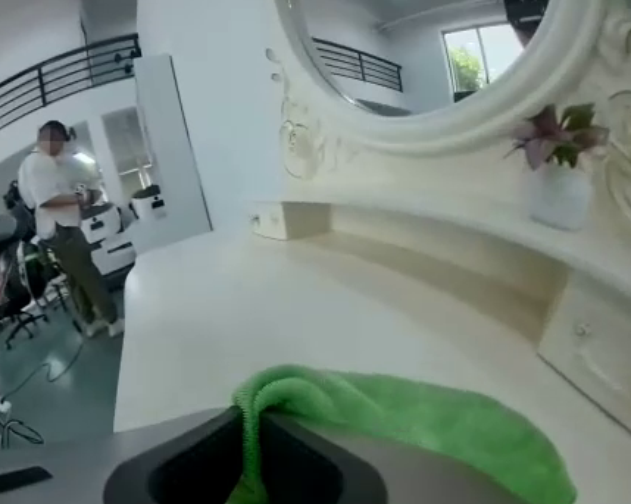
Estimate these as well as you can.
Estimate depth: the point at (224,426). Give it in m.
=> 0.066 m
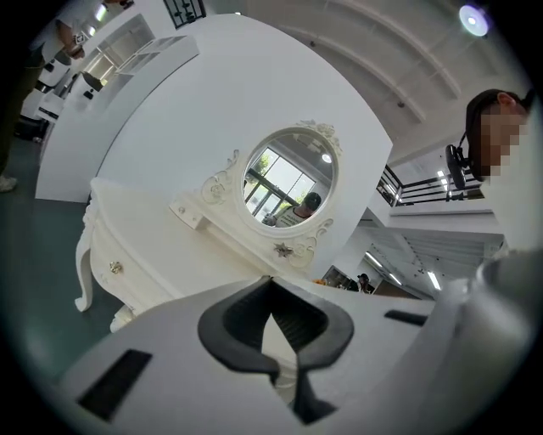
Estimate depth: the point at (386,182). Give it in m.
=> 2.642 m
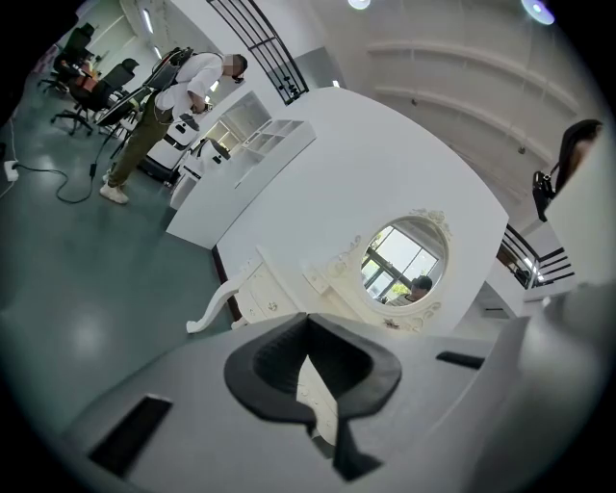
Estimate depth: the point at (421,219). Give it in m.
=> 0.796 m
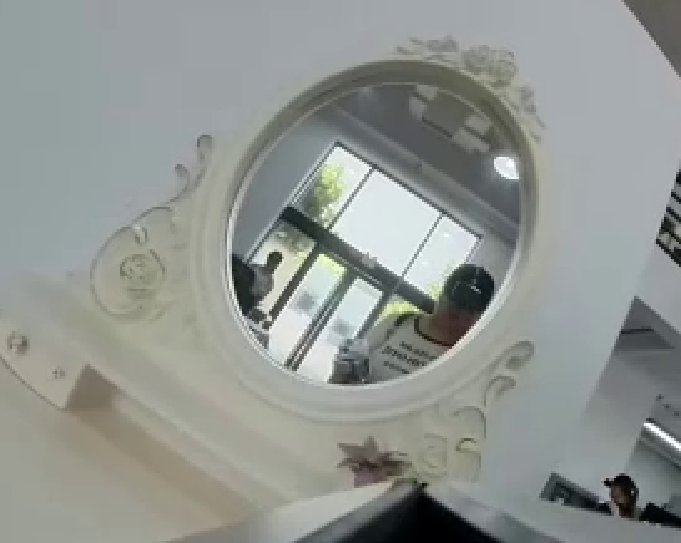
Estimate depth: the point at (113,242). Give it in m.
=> 0.559 m
